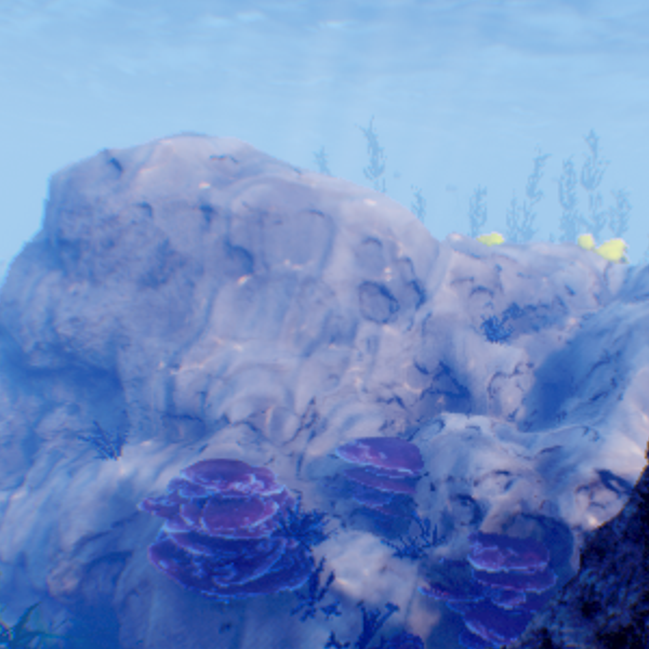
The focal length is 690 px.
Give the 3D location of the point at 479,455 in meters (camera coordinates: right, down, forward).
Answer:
(1.61, 1.37, 6.88)

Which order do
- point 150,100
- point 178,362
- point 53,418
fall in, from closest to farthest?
point 178,362 < point 53,418 < point 150,100

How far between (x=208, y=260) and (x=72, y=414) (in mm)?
2993

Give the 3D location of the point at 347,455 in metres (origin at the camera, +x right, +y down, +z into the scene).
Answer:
(0.29, 1.50, 7.71)

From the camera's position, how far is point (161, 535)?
694 centimetres

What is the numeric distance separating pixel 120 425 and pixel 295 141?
69.9m

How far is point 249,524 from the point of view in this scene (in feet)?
19.9

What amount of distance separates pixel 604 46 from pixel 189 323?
28746 mm

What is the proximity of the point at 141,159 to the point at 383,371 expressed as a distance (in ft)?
14.5

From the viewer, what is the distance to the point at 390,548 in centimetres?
693

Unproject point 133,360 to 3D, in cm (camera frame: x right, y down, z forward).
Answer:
(-243, 56, 978)

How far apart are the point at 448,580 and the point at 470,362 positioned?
3.25 metres

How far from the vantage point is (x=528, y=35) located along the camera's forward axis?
30.9m

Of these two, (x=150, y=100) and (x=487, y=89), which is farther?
(x=150, y=100)

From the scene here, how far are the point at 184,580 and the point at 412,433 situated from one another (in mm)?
3184

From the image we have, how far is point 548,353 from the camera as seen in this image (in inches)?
380

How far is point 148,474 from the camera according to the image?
856cm

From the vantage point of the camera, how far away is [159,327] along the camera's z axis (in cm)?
993

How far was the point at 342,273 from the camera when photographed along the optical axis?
31.4 feet

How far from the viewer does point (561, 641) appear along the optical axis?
6.99 ft

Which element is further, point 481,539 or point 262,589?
point 481,539

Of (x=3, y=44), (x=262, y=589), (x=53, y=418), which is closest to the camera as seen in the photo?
(x=262, y=589)

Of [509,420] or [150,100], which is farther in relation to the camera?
[150,100]
